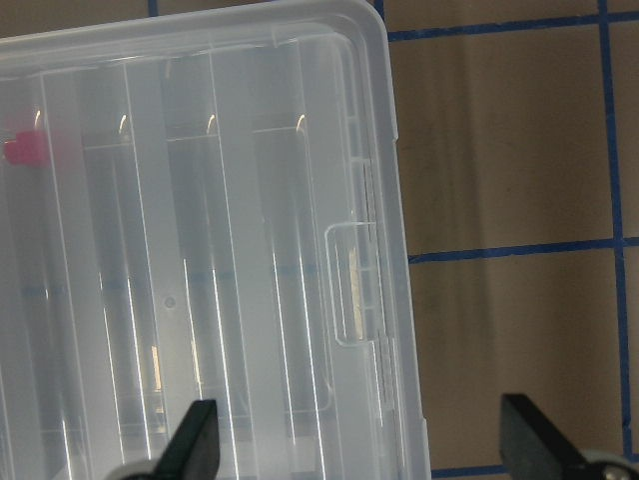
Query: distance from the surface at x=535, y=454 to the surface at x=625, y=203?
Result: Just about 46.6 centimeters.
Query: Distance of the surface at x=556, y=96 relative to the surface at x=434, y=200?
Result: About 16.8 centimeters, straight-line.
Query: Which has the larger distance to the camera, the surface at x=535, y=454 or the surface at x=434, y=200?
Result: My answer is the surface at x=434, y=200.
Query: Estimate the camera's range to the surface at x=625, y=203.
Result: Estimated at 49.2 centimeters.
